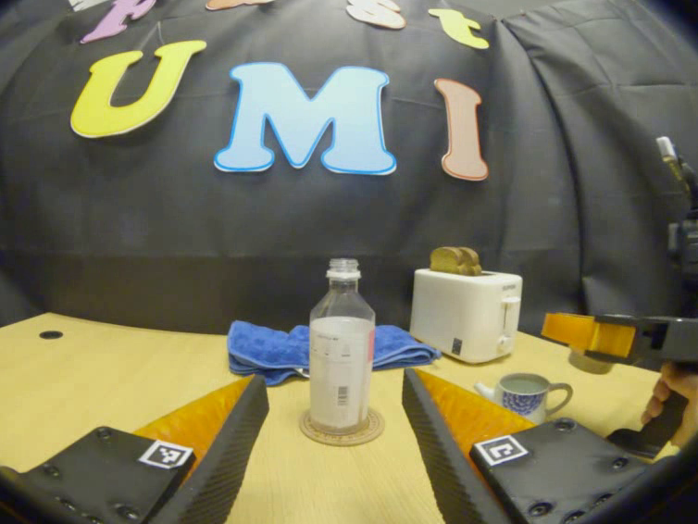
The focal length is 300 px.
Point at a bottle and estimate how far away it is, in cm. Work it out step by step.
Position in the image: (344, 315)
Edges: (310, 346), (373, 346)
Size in pixels = 373 - 310 = 63 px
Real size ≈ 6.0 cm
Distance = focal length × real size / size in pixels = 300 × 6.0 / 63 = 28.6 cm
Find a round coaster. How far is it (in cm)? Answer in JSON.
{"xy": [340, 440], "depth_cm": 24.1}
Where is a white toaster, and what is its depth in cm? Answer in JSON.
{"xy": [463, 304], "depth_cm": 46.2}
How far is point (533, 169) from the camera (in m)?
0.66
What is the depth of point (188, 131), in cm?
58.6
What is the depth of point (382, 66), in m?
0.61
